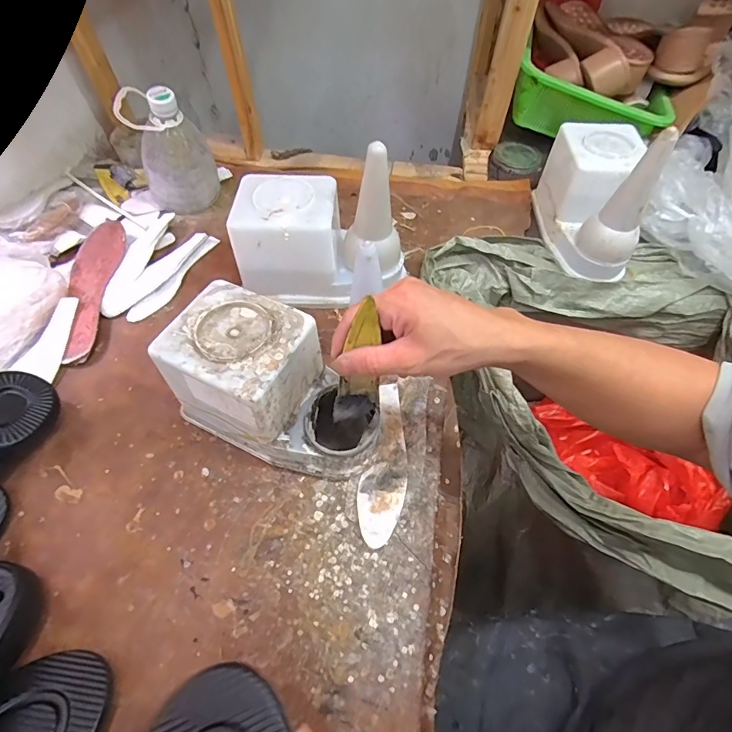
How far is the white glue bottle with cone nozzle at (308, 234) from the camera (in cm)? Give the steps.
Edge pixels: (234, 257), (392, 215)
Actual size across the line of sight ≈ 19.0 cm
Apparent size = √((392 − 234)² + (257 − 215)²) = 163 px
Focal length ≈ 430 px
Depth = focal length × actual size ÷ apparent size = 430 × 19.0 ÷ 163 = 50.1 cm
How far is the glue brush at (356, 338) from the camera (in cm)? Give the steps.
Edge pixels: (372, 296), (351, 421)
Actual size across the line of sight ≈ 9.8 cm
Apparent size = √((372 − 351)² + (421 − 296)²) = 127 px
Depth = focal length × actual size ÷ apparent size = 430 × 9.8 ÷ 127 = 33.2 cm
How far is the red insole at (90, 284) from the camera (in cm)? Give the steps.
Edge pixels: (113, 220), (64, 365)
Actual size across the line of sight ≈ 19.0 cm
Apparent size = √((113 − 64)² + (365 − 220)²) = 153 px
Depth = focal length × actual size ÷ apparent size = 430 × 19.0 ÷ 153 = 53.4 cm
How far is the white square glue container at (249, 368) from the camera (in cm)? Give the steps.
Edge pixels: (155, 338), (375, 450)
Actual size across the line of sight ≈ 23.1 cm
Apparent size = √((375 − 155)² + (450 − 338)²) = 247 px
Depth = focal length × actual size ÷ apparent size = 430 × 23.1 ÷ 247 = 40.2 cm
